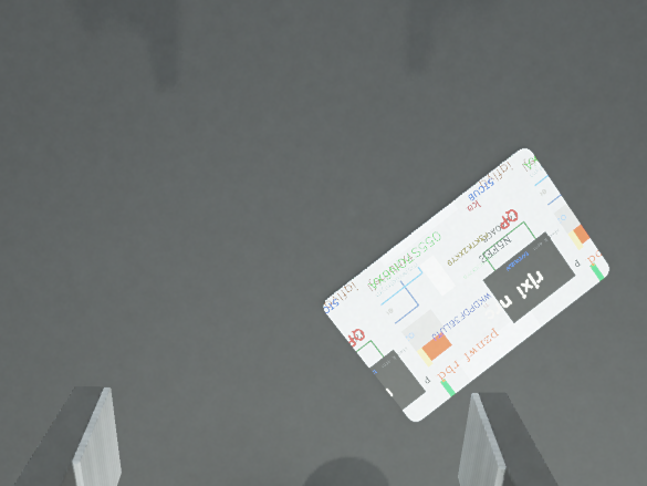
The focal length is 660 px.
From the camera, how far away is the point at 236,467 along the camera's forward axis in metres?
0.221

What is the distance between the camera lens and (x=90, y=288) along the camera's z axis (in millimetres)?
206

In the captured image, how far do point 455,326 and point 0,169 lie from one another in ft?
0.502

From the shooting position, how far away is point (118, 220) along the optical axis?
0.669 feet

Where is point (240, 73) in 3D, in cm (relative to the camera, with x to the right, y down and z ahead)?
(-2.6, -5.2, 20.3)

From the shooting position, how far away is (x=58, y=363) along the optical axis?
208 millimetres

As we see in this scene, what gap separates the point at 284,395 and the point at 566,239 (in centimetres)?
10.9

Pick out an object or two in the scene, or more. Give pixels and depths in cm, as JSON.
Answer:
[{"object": "card", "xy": [468, 286], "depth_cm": 22.1}]

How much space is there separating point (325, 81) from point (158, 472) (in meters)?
0.139

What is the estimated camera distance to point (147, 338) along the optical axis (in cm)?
21.0

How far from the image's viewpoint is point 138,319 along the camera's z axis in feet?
0.686

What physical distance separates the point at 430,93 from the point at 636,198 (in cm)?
8.1

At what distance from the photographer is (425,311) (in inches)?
8.68

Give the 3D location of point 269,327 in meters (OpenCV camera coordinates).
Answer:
(-0.018, 0.028, 0.215)

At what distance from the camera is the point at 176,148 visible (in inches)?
8.00
